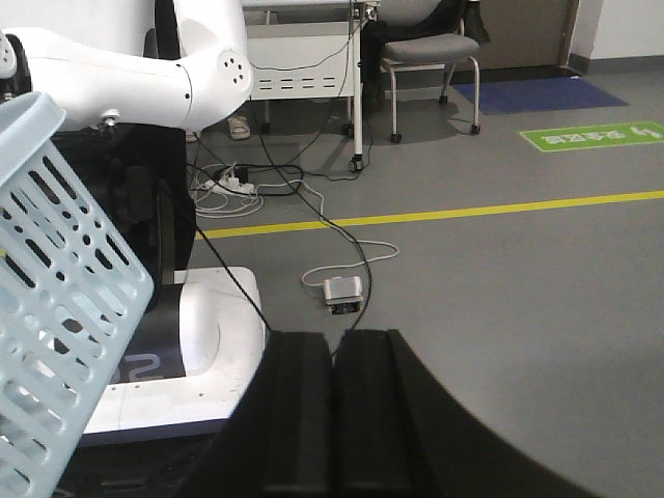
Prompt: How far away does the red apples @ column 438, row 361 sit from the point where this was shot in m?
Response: no red apples visible

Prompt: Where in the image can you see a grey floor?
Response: column 498, row 301

